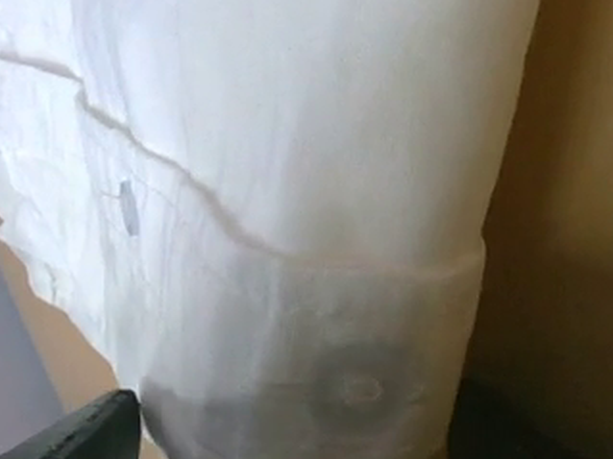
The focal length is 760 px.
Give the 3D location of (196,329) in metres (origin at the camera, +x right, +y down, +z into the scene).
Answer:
(-0.019, 0.017, 0.130)

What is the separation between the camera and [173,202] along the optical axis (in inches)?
5.38

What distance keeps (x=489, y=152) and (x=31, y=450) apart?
75 millimetres

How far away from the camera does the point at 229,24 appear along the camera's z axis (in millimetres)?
122

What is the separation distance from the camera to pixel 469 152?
9.8 cm

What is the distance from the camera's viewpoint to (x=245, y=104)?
0.12m

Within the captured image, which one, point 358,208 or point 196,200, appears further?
point 196,200

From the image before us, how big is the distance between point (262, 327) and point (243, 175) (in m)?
0.02

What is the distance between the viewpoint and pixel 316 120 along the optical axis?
0.355 feet

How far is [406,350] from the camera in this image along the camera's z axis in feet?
0.36

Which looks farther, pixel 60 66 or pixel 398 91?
pixel 60 66

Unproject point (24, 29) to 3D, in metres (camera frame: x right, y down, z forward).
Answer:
(-0.082, -0.058, 0.227)

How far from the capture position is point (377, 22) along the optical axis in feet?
0.32

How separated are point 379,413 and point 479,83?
51 mm

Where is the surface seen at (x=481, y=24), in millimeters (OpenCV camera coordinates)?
(21, -24, 91)

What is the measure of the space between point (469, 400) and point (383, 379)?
0.085ft

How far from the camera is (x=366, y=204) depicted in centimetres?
10.5

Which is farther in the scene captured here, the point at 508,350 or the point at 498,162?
the point at 508,350

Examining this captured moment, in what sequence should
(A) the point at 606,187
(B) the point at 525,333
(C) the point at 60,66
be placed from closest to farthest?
(A) the point at 606,187, (B) the point at 525,333, (C) the point at 60,66

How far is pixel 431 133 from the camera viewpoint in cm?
9.8

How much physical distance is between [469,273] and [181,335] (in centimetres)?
5.6

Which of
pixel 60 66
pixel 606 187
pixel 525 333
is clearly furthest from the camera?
pixel 60 66

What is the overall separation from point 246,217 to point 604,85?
0.06 meters
